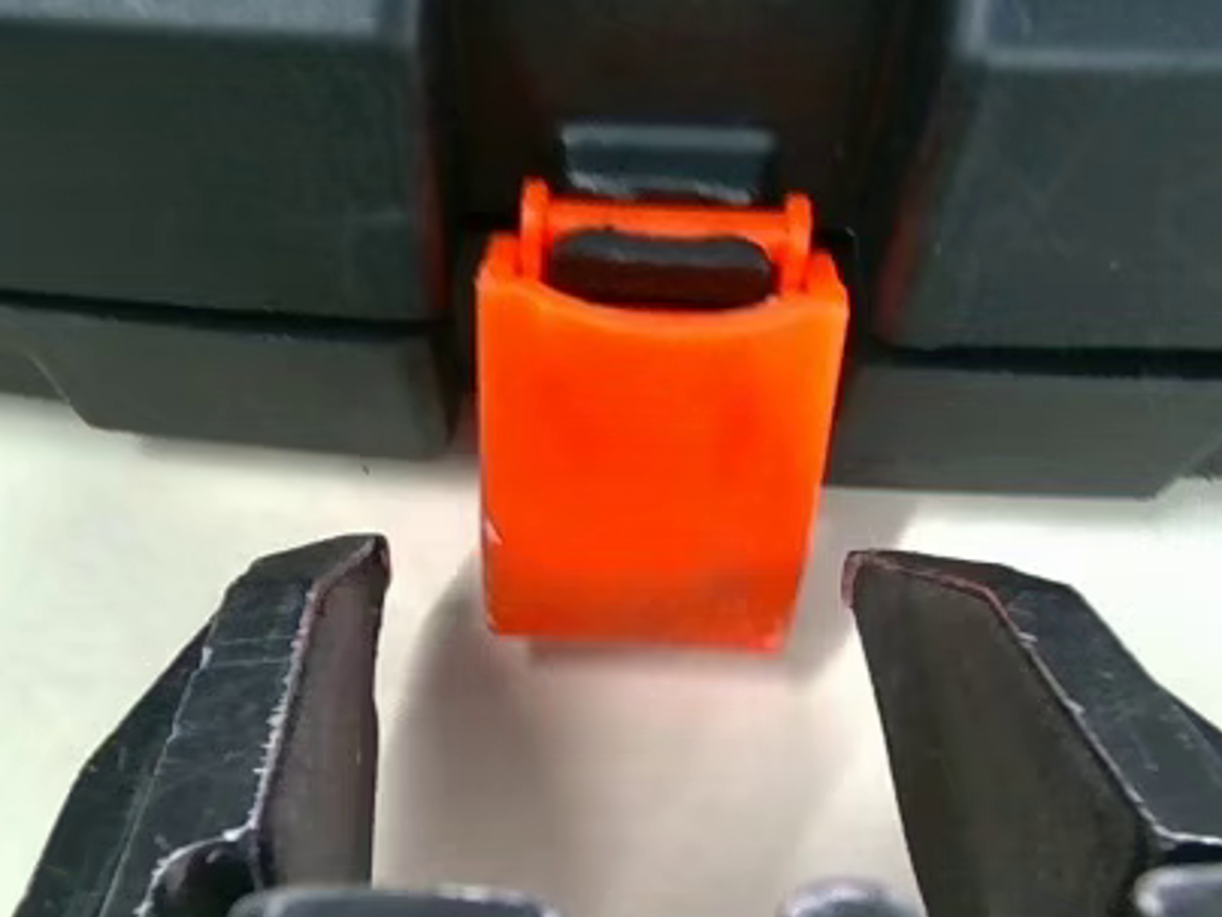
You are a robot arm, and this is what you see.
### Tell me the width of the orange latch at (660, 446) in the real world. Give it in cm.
2.8cm.

